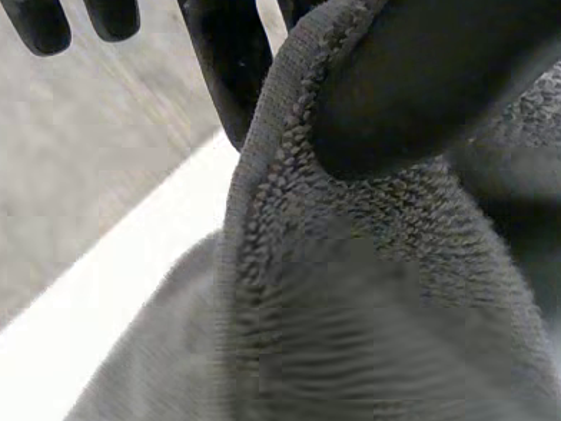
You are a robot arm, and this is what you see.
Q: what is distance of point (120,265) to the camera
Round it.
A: 60 cm
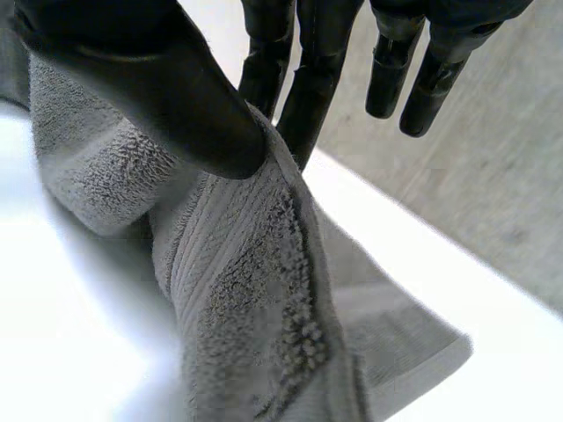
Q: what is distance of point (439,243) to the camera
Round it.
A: 62 cm
